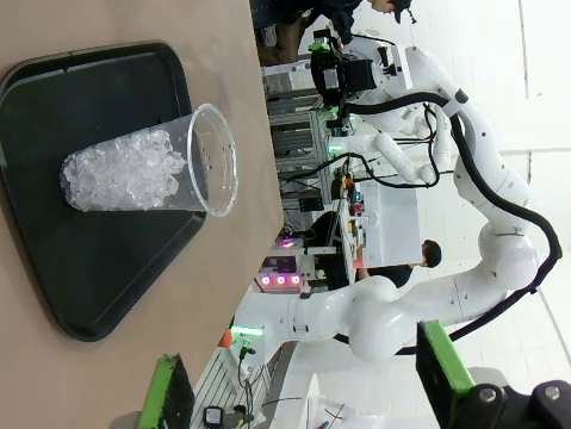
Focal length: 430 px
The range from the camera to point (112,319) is 16.2 in.
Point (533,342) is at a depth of 126.1 in.
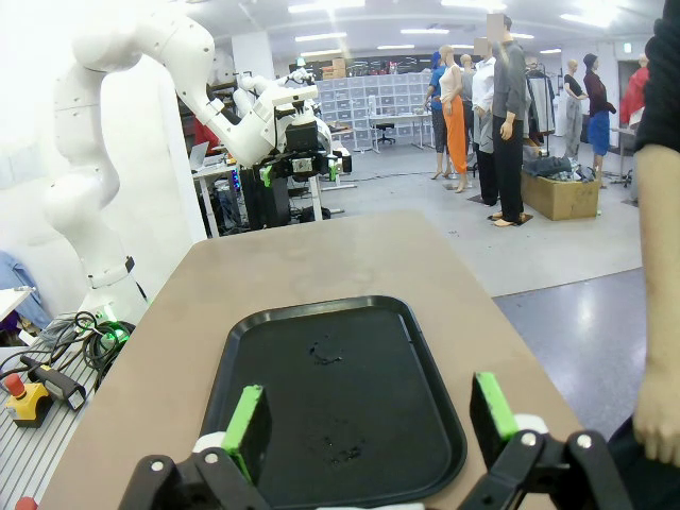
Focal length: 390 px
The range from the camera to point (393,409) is 14.8 in.
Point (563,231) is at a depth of 117.8 in.
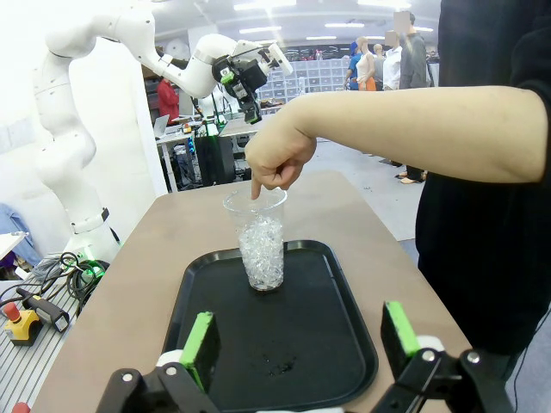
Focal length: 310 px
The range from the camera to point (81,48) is 23.8 in.
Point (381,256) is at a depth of 19.9 in.
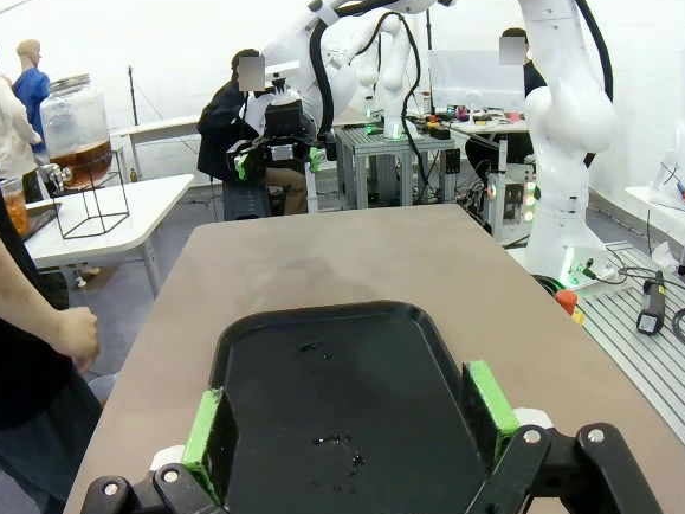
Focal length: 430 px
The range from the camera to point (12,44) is 123.6 in.
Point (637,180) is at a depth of 113.6 in.
